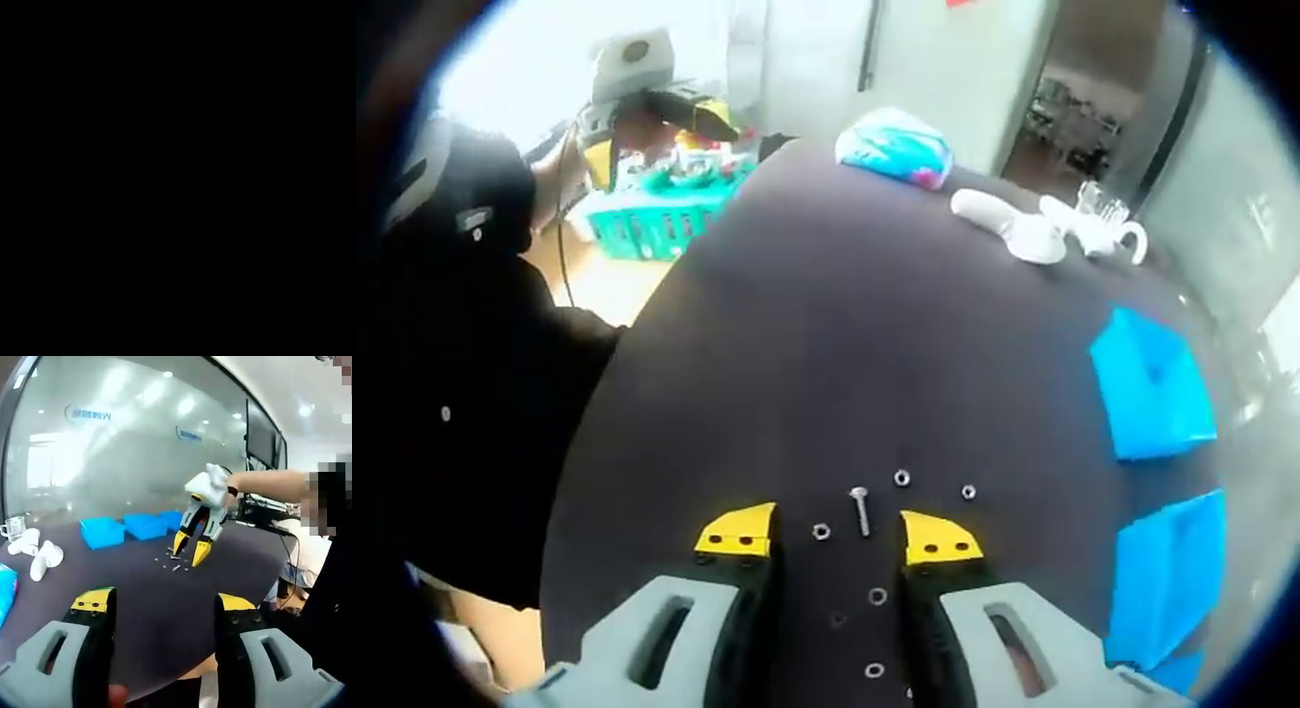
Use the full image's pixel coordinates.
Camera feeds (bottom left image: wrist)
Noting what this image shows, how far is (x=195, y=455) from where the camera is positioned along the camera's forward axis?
955 millimetres

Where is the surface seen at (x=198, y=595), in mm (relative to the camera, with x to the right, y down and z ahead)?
(41, 116, 263)

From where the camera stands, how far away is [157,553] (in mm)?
424

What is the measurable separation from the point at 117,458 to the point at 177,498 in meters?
0.450

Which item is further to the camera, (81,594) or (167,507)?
(167,507)

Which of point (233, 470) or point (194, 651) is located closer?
point (194, 651)

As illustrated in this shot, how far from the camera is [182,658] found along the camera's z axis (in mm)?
143

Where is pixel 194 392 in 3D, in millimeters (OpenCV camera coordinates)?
(146, -989, 777)

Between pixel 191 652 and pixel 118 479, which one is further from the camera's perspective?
pixel 118 479

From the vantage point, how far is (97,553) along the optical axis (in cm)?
38.0

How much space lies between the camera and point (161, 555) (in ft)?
1.334

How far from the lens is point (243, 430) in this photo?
1.273 m

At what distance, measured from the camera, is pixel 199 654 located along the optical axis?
14.9cm

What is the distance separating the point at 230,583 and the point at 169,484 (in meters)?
0.728

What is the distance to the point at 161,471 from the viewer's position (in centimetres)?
83.0

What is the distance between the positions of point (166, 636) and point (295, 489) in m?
0.377

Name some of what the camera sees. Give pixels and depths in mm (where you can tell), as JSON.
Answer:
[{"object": "dark table", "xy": [142, 613], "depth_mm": 212}, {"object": "glass cup", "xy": [10, 528]}]

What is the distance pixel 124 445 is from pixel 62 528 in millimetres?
482
